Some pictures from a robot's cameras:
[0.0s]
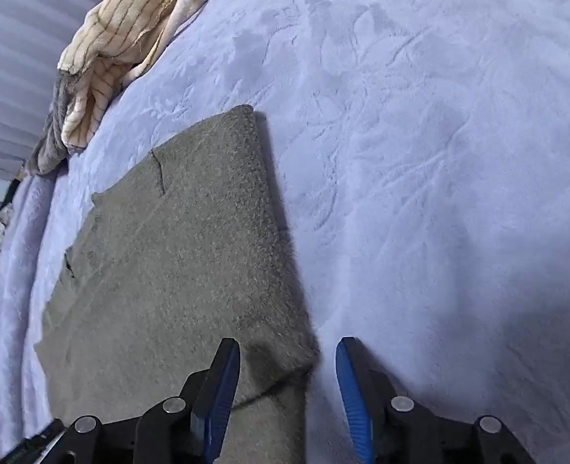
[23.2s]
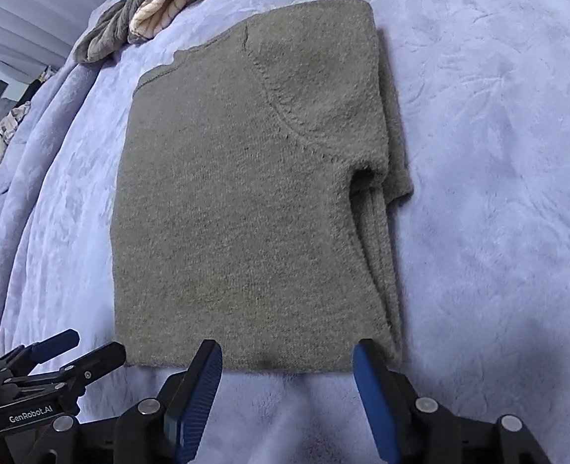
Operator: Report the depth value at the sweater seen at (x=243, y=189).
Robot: Roughly 17.3 cm from the viewpoint.
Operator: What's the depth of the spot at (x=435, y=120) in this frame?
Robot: Somewhere near 15.7 cm.
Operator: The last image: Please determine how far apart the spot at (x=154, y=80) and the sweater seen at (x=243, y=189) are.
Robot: It's about 19.8 cm.
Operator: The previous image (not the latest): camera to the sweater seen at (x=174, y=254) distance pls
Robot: The sweater seen at (x=174, y=254) sits about 19.5 cm away.
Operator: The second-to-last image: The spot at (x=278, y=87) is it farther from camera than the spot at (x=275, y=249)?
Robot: Yes.
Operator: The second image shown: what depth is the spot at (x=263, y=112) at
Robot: That's 18.2 cm.
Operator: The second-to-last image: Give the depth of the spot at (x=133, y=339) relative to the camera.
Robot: 20.1 cm from the camera.
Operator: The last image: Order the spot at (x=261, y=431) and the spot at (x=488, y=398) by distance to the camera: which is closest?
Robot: I'd say the spot at (x=488, y=398).
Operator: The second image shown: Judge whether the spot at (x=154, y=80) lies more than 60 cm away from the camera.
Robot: No.
